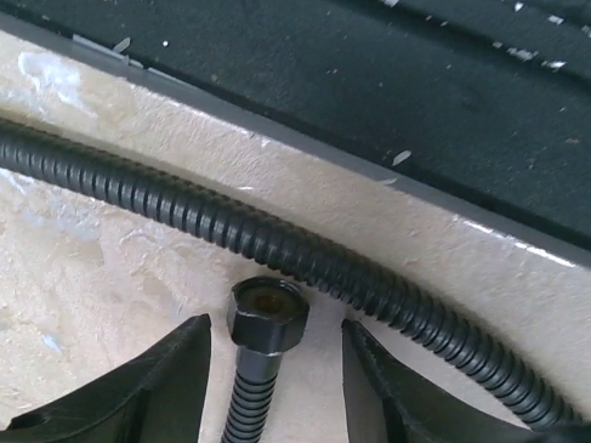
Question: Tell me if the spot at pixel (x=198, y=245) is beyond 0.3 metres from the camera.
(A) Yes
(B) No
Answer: (B)

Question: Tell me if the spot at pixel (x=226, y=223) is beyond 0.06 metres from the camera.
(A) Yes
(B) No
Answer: (A)

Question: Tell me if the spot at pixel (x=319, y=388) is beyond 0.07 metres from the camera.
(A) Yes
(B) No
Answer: (A)

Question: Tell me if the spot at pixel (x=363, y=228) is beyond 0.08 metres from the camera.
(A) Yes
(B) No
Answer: (A)

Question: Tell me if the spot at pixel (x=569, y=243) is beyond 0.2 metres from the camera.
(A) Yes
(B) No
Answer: (B)

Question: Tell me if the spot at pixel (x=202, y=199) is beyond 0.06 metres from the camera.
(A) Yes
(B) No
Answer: (A)

